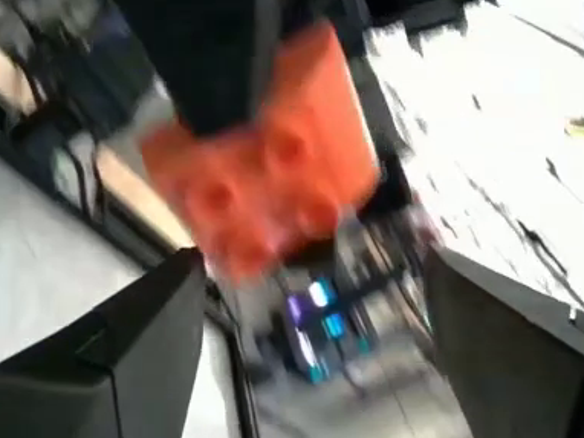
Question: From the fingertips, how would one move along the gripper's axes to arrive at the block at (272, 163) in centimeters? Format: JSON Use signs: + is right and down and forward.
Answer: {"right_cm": -0.8, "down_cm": -2.8, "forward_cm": -1.0}

